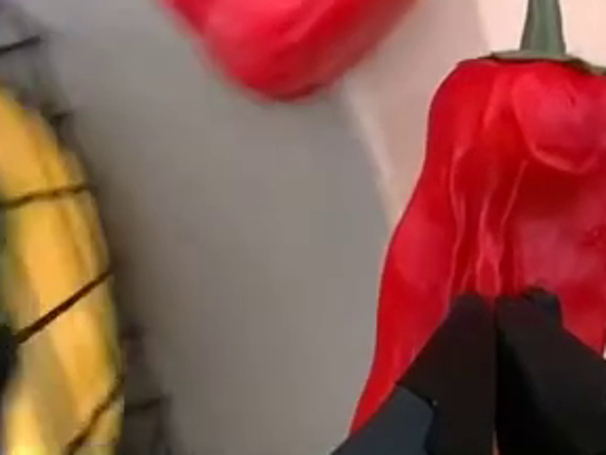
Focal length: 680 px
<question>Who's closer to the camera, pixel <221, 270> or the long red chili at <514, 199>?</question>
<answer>the long red chili at <514, 199></answer>
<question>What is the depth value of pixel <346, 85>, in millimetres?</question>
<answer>243 mm</answer>
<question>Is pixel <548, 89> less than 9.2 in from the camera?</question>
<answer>yes</answer>
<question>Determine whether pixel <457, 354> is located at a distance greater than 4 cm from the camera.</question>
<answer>yes</answer>
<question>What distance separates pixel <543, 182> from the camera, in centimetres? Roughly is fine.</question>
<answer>11 cm</answer>
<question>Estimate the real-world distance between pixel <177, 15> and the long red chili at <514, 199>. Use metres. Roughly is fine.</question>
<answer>0.13 m</answer>
